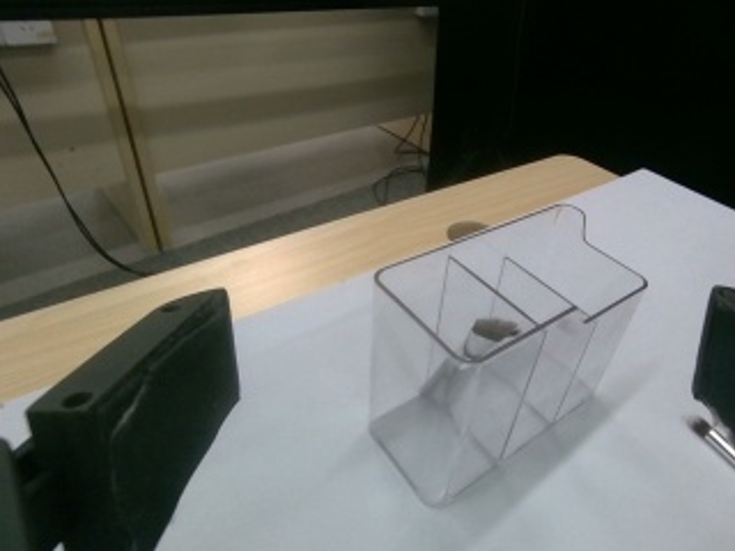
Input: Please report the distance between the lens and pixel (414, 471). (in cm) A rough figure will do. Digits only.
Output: 23
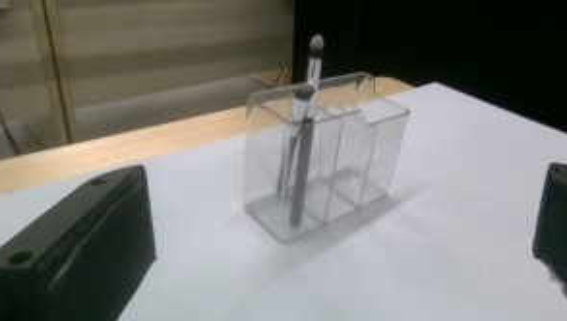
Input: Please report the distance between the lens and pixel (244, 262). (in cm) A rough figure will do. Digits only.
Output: 30
